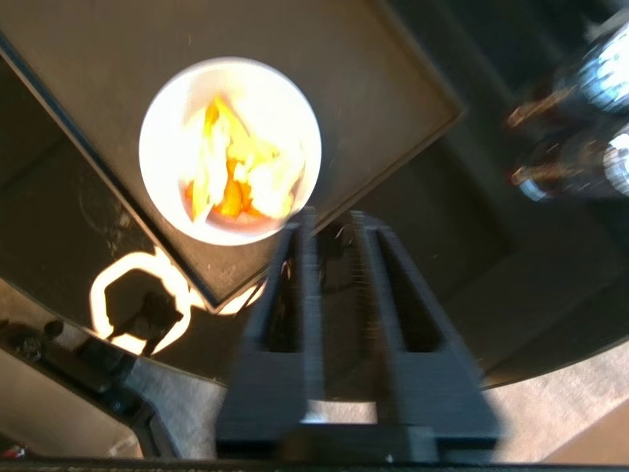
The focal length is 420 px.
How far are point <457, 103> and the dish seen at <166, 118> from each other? About 21.0 cm.
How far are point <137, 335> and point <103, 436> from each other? About 30.2 cm.
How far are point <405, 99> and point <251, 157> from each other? About 12.3 cm.
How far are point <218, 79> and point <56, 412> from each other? About 49.4 cm.
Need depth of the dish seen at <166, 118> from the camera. Somewhere near 29.0 cm.
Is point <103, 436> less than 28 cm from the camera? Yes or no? No.
